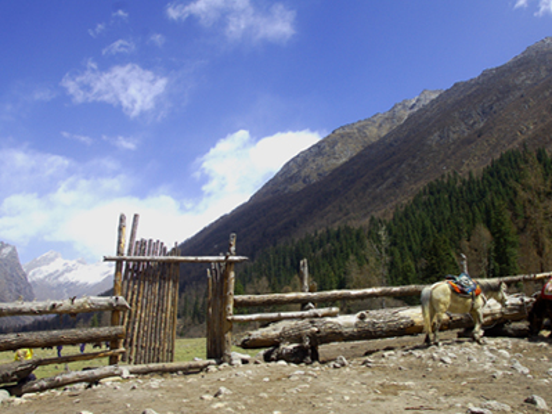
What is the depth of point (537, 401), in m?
4.717
